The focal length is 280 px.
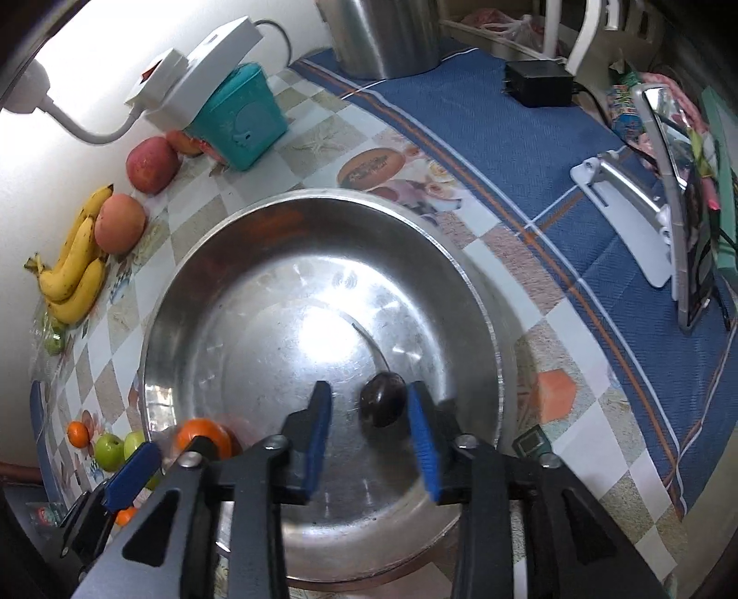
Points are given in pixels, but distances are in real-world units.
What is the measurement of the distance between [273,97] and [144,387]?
264 millimetres

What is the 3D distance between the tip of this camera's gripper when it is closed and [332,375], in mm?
39

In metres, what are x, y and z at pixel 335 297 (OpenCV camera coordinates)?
(-0.020, -0.012, 0.172)

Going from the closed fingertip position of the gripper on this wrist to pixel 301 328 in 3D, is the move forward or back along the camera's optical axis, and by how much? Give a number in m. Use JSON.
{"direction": "forward", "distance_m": 0.043}

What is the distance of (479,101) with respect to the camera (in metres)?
0.194

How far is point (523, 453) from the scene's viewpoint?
0.412 feet

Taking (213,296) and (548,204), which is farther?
(213,296)

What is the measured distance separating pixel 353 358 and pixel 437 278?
0.065m

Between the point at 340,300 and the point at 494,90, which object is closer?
the point at 340,300

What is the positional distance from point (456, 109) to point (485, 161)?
73 millimetres

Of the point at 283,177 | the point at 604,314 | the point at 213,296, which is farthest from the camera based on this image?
the point at 283,177

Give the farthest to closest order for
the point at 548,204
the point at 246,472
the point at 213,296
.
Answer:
the point at 213,296 → the point at 548,204 → the point at 246,472

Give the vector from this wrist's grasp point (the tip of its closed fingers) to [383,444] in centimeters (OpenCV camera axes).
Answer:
(0.8, 3.4, 1.6)

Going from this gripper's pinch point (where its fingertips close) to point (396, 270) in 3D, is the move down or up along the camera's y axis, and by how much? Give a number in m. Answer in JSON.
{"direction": "up", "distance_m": 0.063}

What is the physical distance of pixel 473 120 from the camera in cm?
18.8

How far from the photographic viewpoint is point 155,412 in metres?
0.154

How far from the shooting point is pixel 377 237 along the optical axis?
0.156m

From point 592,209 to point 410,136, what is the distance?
15.5 cm

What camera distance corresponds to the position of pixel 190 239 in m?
0.216

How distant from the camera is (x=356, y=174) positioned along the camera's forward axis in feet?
0.633

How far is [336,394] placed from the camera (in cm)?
15.8

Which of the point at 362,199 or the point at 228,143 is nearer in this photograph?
the point at 362,199

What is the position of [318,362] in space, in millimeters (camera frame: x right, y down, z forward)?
(-29, 27, 165)

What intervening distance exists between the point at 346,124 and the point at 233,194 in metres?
0.121

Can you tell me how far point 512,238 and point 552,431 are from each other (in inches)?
4.68

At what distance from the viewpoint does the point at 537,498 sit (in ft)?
0.169

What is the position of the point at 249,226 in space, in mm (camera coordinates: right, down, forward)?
(-78, -60, 169)
